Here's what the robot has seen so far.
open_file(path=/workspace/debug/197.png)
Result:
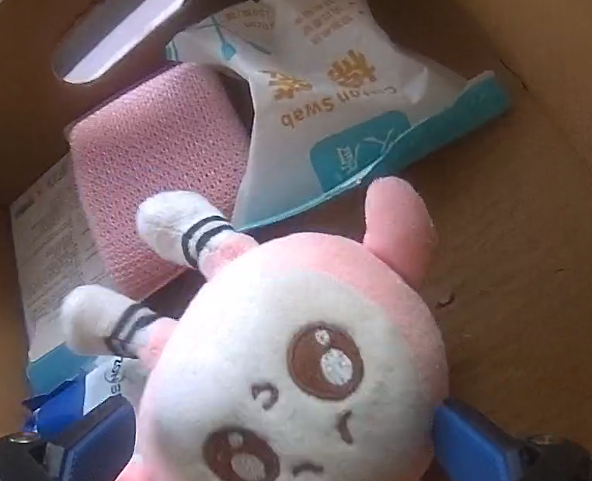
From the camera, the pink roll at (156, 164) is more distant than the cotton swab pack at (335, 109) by 4.8 cm.
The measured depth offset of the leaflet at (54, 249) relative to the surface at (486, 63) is 6.6 cm.
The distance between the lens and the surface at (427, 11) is 23.5 cm.
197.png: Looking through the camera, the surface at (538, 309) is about 18.2 cm away.
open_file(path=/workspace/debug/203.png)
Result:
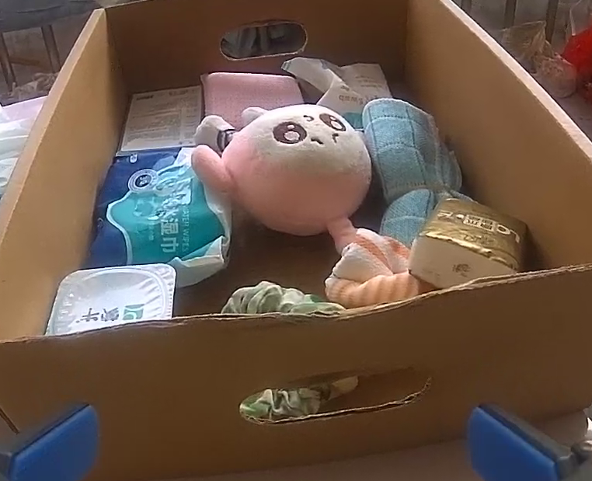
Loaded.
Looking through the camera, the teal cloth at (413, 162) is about 38.1 cm away.
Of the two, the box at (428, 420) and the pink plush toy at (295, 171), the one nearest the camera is the box.
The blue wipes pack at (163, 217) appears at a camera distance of 34.6 cm.
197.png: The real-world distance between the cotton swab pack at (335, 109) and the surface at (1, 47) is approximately 16.0 cm.
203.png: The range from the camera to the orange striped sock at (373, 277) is 31.0 cm.
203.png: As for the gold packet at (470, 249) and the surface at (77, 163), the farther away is the surface at (77, 163).
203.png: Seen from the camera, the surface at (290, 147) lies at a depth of 35.1 cm.
